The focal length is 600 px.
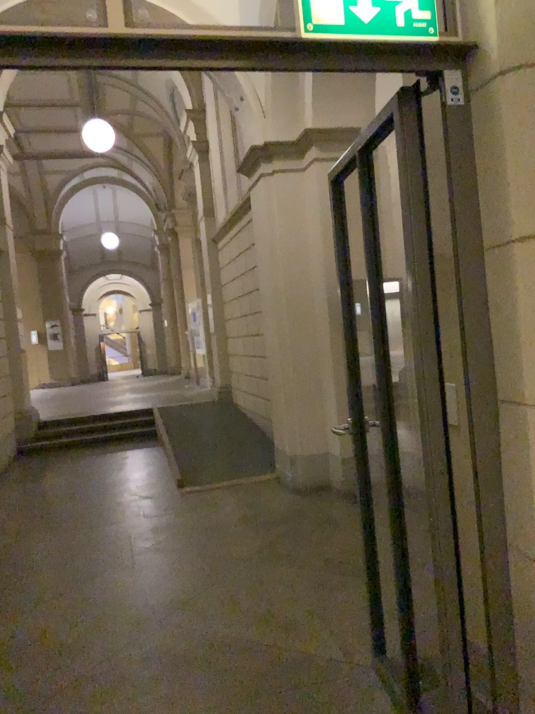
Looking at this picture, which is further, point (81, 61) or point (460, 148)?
point (460, 148)

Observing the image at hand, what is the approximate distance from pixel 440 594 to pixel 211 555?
2.42 m

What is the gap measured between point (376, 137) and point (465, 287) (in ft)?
2.06

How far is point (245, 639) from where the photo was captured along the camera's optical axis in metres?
2.82

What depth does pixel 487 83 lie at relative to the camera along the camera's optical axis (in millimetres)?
1478

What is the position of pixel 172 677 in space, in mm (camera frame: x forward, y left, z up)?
(2564, 403, -1414)

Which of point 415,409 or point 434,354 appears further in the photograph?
point 415,409

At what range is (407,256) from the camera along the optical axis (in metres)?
1.74

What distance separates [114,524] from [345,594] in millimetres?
2265

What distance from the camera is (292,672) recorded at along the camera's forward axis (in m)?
2.52

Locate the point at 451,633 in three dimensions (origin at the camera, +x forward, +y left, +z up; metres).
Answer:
(1.73, -0.54, -0.83)

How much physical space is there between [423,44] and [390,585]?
180 centimetres

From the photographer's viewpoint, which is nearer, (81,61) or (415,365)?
(81,61)

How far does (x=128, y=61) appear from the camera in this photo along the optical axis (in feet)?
4.53

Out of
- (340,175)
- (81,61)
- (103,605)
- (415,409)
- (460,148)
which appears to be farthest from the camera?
(103,605)

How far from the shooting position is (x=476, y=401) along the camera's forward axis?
1.62 m

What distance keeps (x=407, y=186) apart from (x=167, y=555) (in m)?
3.14

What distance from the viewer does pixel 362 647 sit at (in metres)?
2.64

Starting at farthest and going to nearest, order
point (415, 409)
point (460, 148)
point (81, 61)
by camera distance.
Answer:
point (415, 409)
point (460, 148)
point (81, 61)

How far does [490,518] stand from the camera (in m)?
1.61

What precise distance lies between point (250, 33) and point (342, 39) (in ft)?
0.76

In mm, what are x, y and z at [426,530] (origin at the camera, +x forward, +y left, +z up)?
(1897, -510, -575)

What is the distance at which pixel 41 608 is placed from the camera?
11.0ft
